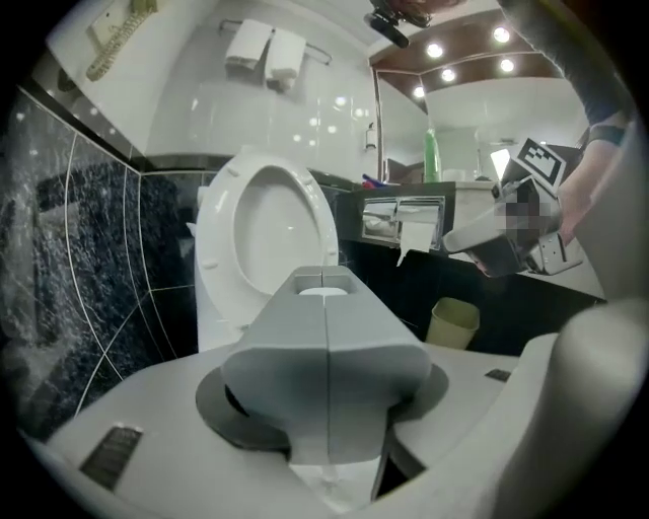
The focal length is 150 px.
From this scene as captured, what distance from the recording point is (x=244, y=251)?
330 millimetres

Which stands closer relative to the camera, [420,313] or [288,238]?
[288,238]

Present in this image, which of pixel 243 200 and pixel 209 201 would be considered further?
pixel 243 200

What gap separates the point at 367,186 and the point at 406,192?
19.9cm

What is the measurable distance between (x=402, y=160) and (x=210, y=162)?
1071 mm

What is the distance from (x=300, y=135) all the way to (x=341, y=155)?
240mm

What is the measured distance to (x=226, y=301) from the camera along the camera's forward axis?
0.907 ft

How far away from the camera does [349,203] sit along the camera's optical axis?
0.68 metres

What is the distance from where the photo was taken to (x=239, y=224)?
318 millimetres

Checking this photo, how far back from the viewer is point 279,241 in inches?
15.46

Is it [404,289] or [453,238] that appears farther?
[404,289]

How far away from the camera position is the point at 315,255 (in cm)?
42.2

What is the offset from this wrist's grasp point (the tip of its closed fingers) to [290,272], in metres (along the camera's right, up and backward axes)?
(-0.093, 0.015, -0.288)

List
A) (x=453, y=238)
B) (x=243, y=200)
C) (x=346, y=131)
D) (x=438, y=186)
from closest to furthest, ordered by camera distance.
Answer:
1. (x=453, y=238)
2. (x=243, y=200)
3. (x=438, y=186)
4. (x=346, y=131)

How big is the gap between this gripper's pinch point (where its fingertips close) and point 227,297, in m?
0.26

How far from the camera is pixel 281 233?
1.299ft

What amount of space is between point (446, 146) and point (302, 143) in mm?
974

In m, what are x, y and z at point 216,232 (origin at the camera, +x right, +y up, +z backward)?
(-0.209, 0.050, -0.266)

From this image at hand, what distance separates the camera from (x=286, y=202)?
39.9cm

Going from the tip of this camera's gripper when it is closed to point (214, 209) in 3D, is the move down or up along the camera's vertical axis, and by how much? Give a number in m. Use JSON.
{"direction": "up", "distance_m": 0.152}

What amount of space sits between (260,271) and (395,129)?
125.0cm

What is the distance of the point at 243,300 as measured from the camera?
0.957 feet

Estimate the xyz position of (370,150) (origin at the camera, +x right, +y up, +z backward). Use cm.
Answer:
(29.9, 67.0, -82.1)

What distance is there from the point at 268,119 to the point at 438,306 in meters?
1.13

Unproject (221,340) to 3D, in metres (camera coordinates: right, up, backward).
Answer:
(-0.230, -0.188, -0.289)

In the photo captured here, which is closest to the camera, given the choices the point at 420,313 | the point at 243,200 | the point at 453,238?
the point at 453,238

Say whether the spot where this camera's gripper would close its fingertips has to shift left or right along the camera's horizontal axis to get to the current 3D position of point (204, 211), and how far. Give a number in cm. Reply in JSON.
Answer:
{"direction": "left", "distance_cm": 24.7}
